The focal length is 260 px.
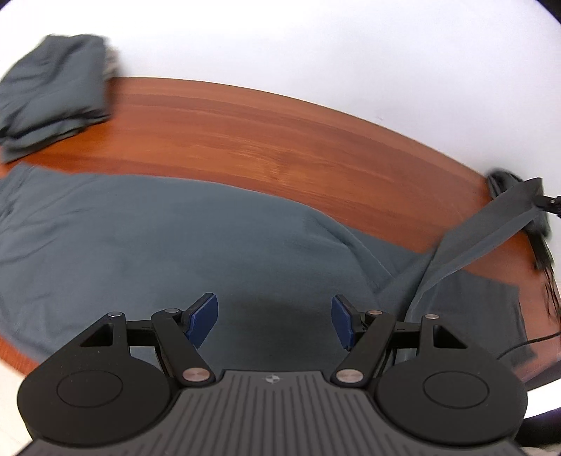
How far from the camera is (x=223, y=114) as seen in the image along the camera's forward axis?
0.482 meters

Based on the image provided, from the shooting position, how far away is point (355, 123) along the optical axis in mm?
602

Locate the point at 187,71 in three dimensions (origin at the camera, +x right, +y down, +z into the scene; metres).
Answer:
(-0.221, -0.422, 0.538)

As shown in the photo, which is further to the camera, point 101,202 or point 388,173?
point 388,173

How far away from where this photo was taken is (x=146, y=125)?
16.34 inches

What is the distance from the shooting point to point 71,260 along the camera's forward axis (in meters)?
0.222

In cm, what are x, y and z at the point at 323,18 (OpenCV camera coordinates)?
(11.1, -48.9, 41.9)

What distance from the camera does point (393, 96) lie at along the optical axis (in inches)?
22.24

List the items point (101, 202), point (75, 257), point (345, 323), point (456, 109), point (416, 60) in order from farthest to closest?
point (456, 109), point (416, 60), point (101, 202), point (75, 257), point (345, 323)

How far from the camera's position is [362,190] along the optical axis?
0.439 metres

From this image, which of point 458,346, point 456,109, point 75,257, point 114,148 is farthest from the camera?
point 456,109

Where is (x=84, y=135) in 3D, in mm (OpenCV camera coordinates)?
(-358, -192, 366)

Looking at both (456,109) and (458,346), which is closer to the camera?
(458,346)

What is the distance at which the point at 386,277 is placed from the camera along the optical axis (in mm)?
323

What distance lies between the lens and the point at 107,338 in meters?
0.079

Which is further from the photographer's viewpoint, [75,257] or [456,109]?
[456,109]

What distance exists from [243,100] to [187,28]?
0.244 metres

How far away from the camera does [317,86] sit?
570 millimetres

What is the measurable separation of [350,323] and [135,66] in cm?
75.1

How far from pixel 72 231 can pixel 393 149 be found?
0.669 meters

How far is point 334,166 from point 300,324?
310mm

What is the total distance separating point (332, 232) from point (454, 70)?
1.978ft

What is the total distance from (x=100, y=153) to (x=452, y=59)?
82.1 centimetres
